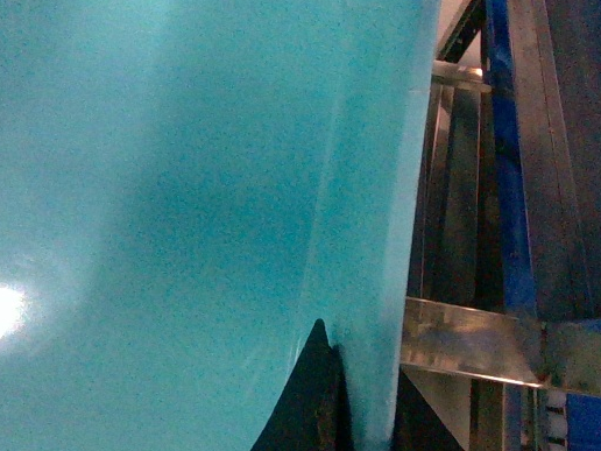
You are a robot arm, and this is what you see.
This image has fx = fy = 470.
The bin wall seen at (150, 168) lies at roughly 17.5 centimeters from the camera.
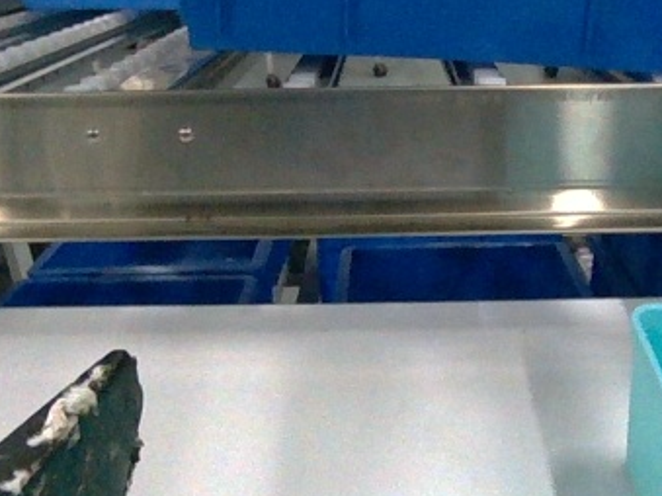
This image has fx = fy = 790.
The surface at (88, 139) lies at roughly 49.8 centimeters from the camera.
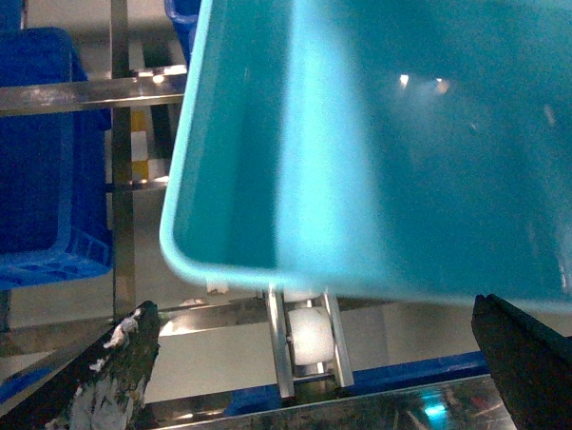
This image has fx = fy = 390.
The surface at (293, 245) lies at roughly 21.9 centimeters from the camera.
